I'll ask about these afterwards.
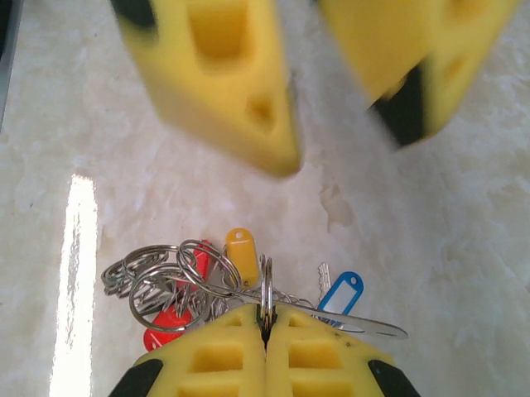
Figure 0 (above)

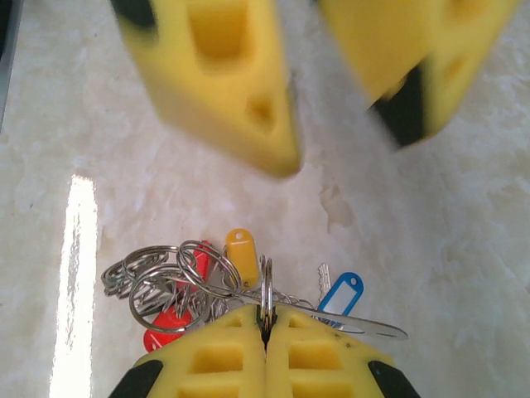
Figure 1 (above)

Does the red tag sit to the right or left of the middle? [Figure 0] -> Left
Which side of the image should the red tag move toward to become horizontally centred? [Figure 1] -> Right
